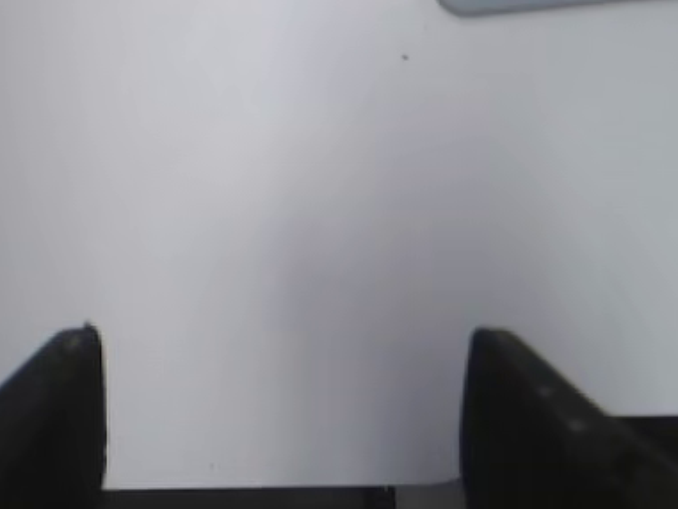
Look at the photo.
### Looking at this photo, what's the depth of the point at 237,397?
12.9in.

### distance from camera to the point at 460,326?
12.8in.

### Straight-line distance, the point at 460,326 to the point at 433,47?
4.0in.

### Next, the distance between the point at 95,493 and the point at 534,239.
9.0in.

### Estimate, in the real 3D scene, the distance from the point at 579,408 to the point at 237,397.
9.4in.

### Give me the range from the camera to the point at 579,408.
3.9in.

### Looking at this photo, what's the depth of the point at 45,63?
12.2in.

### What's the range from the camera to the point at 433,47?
12.2in.

